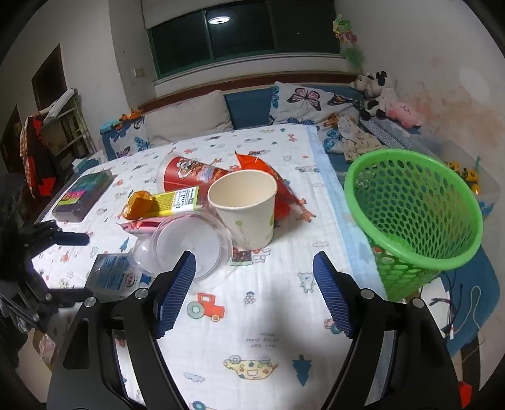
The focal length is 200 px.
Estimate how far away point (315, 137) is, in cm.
49.2
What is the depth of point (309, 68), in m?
1.554
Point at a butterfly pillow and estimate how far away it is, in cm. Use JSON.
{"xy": [130, 140], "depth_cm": 122.0}
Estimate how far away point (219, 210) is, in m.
0.200
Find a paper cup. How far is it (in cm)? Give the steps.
Pixel: (242, 197)
Edges: (237, 244), (244, 170)
Apparent size = √((244 - 237)² + (244 - 170)²) = 74 px
Actual size ≈ 9.1 cm
Depth = focal length · actual size / apparent size = 200 · 9.1 / 74 = 24.6 cm
